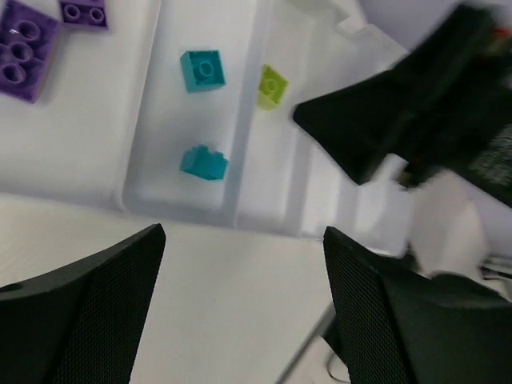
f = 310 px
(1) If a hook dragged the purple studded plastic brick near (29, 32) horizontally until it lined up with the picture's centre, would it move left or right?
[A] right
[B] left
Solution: A
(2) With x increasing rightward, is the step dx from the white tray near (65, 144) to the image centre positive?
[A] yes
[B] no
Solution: A
